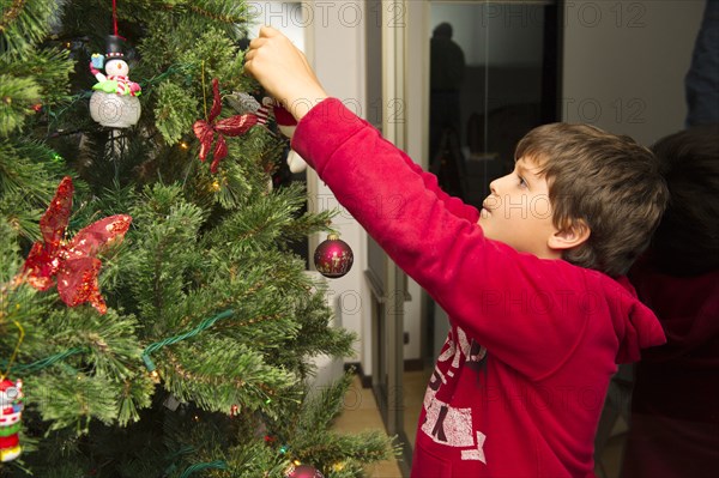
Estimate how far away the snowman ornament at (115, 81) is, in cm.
74.3
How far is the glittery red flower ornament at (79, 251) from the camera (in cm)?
64.1
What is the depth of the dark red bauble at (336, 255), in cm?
113.2
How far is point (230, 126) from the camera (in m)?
0.812
